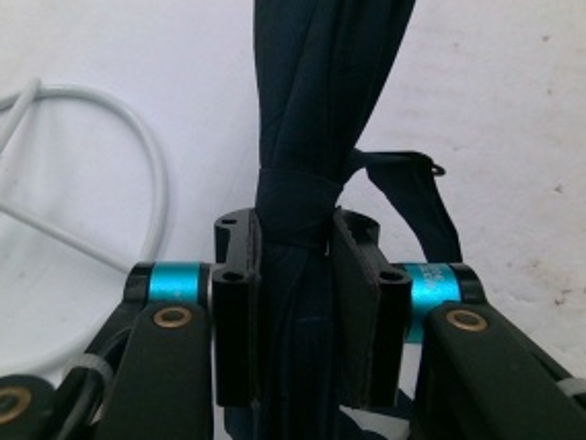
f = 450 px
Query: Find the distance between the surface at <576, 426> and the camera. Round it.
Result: Roughly 5 cm.
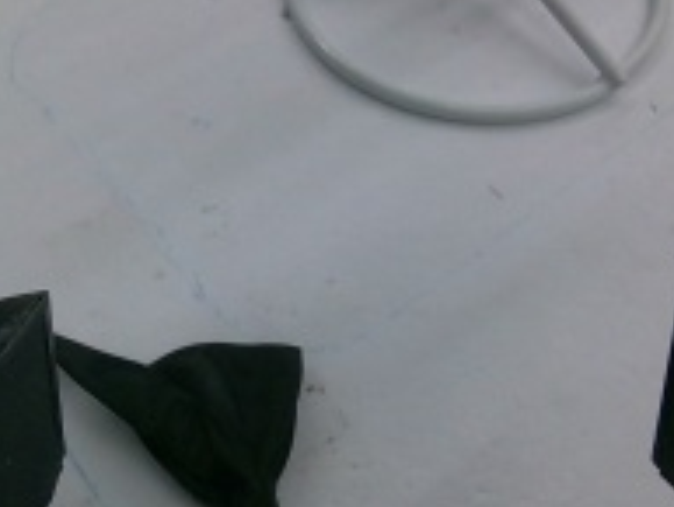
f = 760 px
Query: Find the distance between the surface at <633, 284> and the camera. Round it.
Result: Roughly 22 cm.
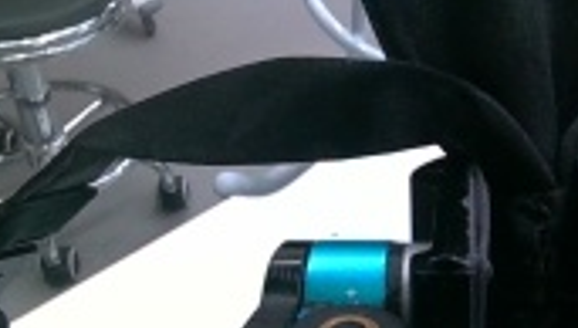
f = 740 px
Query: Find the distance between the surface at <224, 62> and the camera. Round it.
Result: Roughly 170 cm.
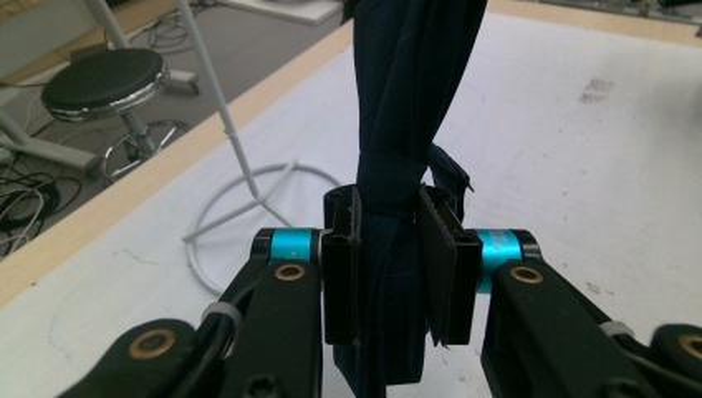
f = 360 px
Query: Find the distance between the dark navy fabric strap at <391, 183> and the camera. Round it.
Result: Roughly 9 cm.
